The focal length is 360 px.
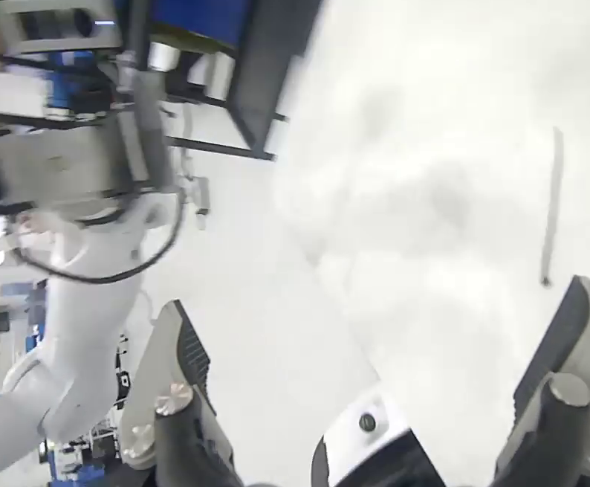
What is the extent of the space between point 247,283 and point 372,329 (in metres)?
1.951

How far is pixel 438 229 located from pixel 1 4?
31.7 cm

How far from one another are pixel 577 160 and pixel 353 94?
0.236 metres

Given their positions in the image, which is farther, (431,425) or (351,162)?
(351,162)

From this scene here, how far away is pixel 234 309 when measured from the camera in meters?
2.403

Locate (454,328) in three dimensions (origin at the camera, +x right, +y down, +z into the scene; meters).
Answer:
(0.126, 0.065, 0.258)

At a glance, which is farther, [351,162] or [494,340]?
[351,162]

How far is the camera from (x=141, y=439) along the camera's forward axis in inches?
3.29

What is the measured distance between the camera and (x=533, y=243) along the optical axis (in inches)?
8.22

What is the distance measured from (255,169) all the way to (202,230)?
906 millimetres

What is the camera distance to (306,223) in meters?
0.448

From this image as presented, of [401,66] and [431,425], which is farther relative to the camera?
[401,66]

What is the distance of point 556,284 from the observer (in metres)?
0.195

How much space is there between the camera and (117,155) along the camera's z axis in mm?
229

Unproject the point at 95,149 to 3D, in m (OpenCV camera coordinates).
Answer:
(-0.115, -0.055, 0.232)

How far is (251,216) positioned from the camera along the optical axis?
7.296 feet

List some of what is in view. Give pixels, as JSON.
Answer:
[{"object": "zip tie", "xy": [552, 201]}]

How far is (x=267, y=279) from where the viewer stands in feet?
6.733
